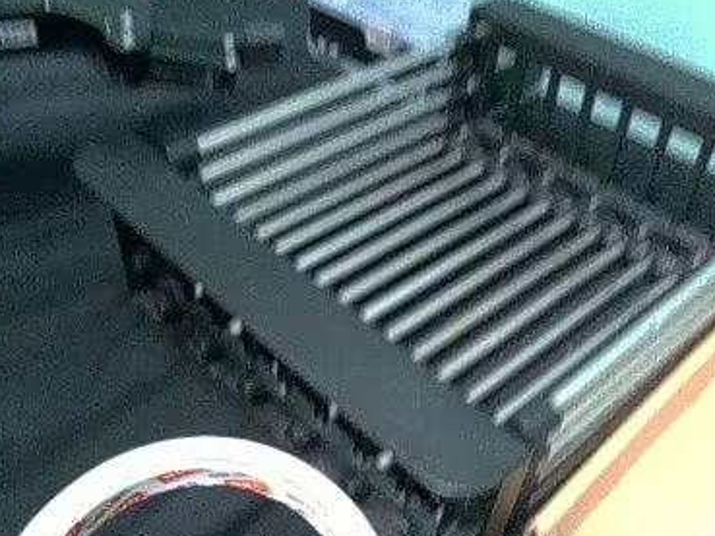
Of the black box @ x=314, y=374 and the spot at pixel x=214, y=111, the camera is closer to the black box @ x=314, y=374.
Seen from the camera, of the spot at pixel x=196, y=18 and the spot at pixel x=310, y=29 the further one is the spot at pixel x=310, y=29.
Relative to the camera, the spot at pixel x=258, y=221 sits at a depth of 398 mm.
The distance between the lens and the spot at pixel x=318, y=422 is 295 mm.
